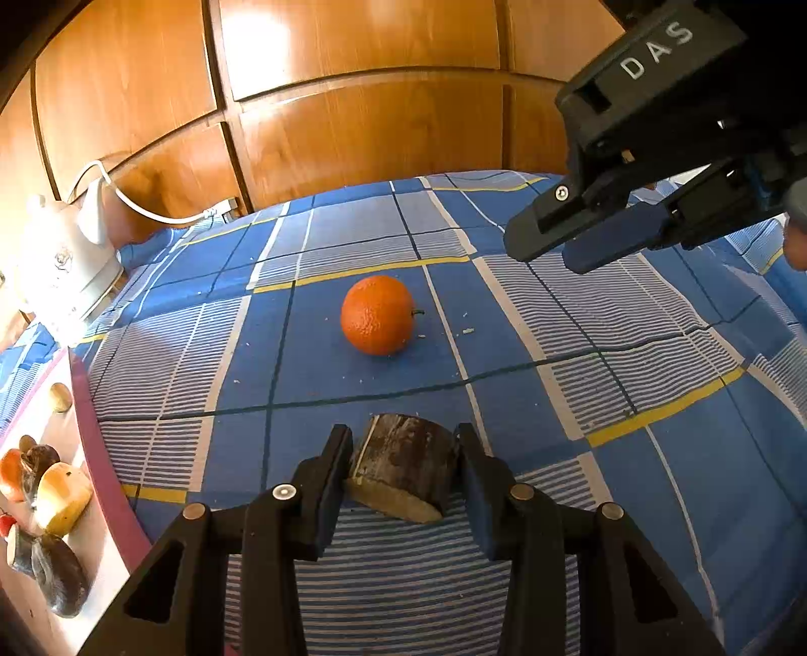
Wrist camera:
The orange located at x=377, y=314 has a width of 3.5 cm.
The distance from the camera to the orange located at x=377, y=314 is 13.8 cm.
